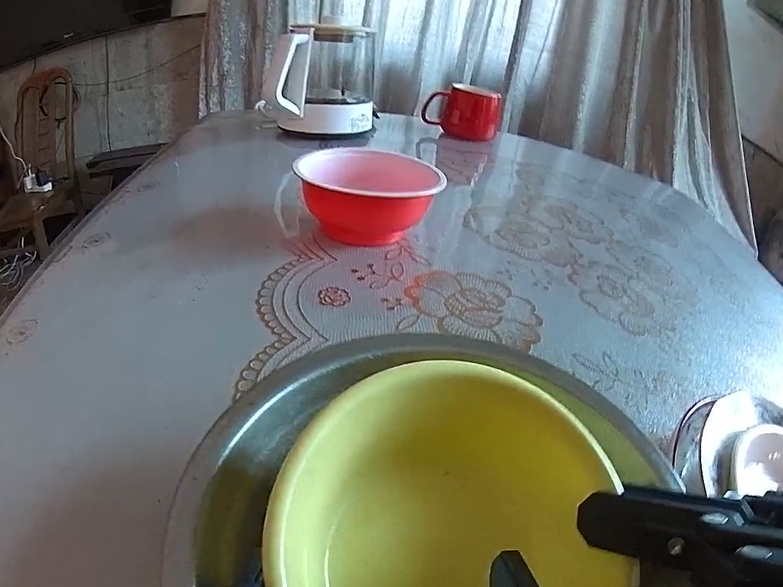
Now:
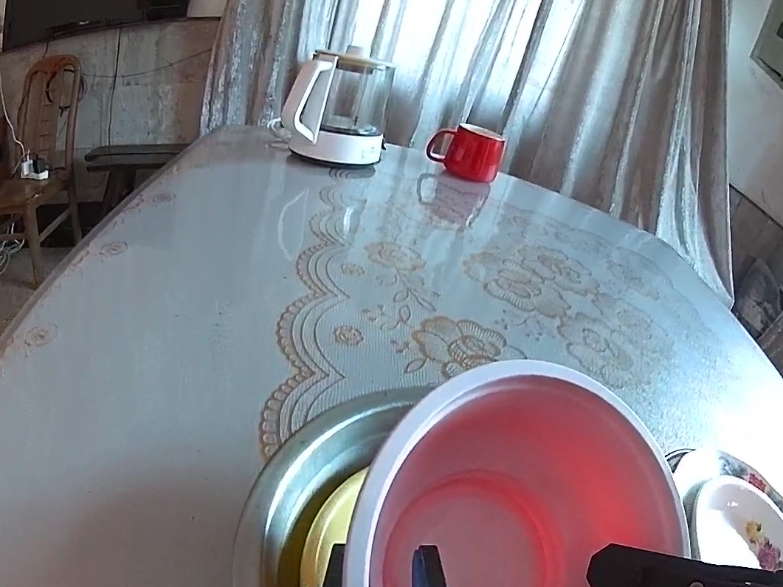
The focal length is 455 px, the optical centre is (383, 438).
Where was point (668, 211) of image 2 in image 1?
[683, 165]
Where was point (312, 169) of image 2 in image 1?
[301, 143]
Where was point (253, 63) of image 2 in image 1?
[244, 54]
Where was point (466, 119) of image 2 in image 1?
[465, 85]
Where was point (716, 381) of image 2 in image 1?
[745, 327]
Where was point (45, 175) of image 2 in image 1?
[49, 187]
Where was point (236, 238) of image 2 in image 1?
[219, 215]
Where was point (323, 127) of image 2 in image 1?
[308, 100]
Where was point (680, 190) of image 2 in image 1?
[693, 143]
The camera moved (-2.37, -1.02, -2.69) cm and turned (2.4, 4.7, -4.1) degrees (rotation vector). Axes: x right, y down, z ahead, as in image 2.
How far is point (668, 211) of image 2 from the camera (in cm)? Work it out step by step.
Same point in image 1: (683, 165)
Lens distortion: too large to triangulate
Estimated depth ≈ 142.8 cm
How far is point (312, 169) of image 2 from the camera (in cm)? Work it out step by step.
Same point in image 1: (301, 143)
Lens distortion: too large to triangulate
Estimated depth ≈ 51.7 cm
